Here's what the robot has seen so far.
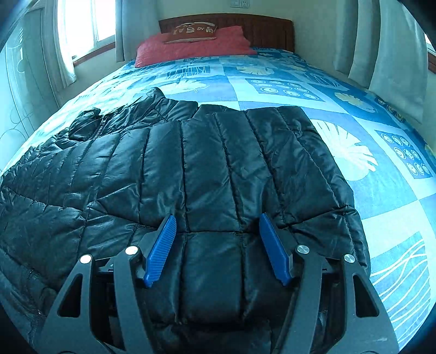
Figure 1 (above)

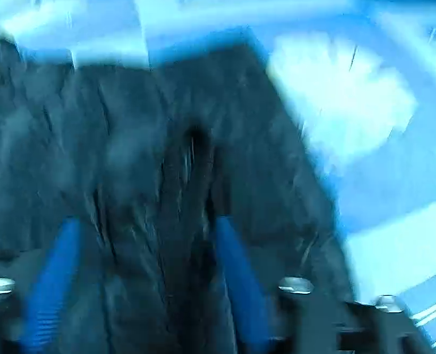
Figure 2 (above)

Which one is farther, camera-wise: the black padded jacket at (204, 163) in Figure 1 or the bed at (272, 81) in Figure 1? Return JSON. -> {"result": "bed"}
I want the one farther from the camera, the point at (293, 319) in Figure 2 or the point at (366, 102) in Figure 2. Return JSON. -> {"result": "point at (366, 102) in Figure 2"}
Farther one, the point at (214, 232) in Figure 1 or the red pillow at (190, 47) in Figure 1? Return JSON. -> {"result": "red pillow at (190, 47) in Figure 1"}
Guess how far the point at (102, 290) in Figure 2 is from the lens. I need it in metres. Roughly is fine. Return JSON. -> {"result_m": 0.14}
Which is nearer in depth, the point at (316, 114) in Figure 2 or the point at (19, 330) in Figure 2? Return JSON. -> {"result": "point at (19, 330) in Figure 2"}
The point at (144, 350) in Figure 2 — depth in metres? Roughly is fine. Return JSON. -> {"result_m": 0.13}
